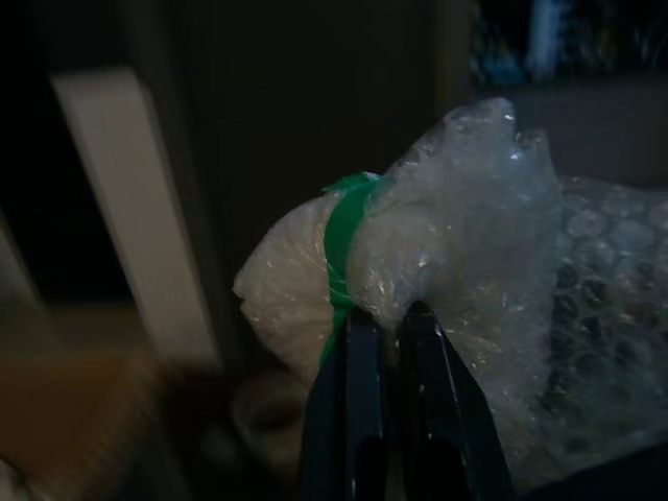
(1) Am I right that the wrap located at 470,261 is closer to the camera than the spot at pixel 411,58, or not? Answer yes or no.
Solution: Yes
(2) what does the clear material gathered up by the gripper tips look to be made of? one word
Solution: Plastic
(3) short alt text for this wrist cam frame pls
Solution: Gripper at bubble-wrapped bundle with green tape
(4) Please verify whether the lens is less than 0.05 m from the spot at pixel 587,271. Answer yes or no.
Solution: No
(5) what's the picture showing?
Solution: A dim, close-up view of dark gripper jaws at a bundle of clear bubble wrap with a green band around part of it, against a blurry background.
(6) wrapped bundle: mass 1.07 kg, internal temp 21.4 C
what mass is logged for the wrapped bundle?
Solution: 1.07 kg
